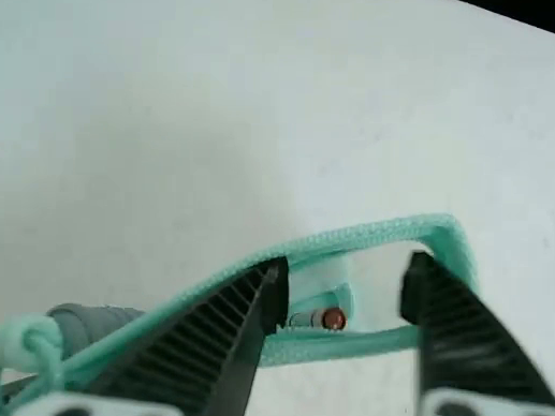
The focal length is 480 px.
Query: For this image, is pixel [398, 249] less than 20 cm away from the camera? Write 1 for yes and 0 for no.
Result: 0
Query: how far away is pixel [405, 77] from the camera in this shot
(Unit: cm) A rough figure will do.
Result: Roughly 36 cm from the viewpoint.
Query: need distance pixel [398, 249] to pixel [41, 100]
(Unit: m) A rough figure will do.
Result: 0.28 m
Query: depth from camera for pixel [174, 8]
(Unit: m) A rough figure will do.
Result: Pixel [174, 8] sits about 0.38 m away.
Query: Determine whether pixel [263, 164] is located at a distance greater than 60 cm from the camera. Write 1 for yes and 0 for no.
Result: 0
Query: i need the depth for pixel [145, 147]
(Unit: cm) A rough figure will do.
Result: The camera is 35 cm from pixel [145, 147].
